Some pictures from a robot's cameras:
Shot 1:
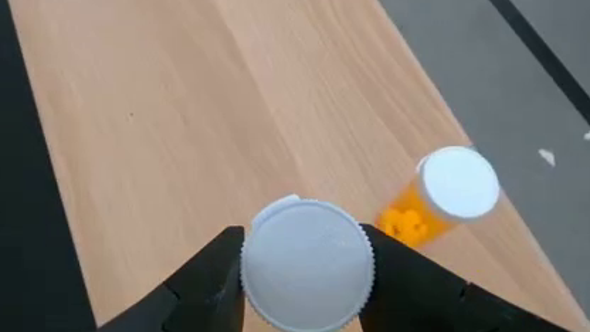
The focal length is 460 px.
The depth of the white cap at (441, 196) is 0.5 ft.
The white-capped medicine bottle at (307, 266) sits 0.3 ft from the camera.
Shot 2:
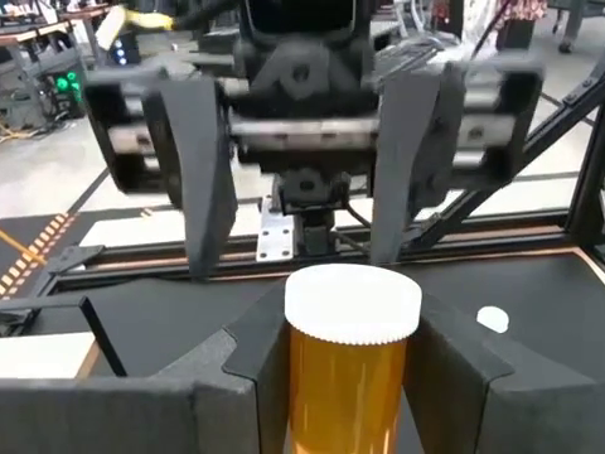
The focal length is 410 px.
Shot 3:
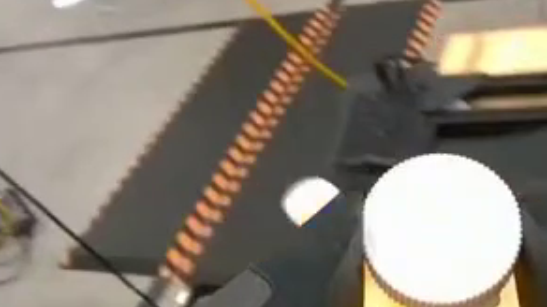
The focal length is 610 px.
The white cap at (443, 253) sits 0.3 ft from the camera.
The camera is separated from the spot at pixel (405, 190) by 0.3 ft.
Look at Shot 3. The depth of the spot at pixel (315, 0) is 9.2 ft.
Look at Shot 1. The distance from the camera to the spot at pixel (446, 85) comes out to 4.8 ft.
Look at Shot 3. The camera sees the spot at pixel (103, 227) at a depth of 7.2 ft.
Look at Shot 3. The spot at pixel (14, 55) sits 12.5 ft from the camera.
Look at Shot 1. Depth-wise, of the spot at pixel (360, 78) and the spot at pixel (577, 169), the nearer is the spot at pixel (360, 78).
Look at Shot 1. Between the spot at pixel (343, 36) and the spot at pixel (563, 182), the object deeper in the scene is the spot at pixel (563, 182).
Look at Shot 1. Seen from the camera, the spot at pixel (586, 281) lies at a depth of 4.2 ft.
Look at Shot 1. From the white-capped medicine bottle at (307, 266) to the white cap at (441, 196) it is 0.3 ft.
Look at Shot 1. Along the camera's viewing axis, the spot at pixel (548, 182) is 4.6 ft out.
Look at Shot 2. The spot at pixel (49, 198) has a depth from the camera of 8.6 ft.
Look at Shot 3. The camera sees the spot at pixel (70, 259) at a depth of 7.1 ft.
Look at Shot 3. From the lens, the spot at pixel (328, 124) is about 6.8 ft away.
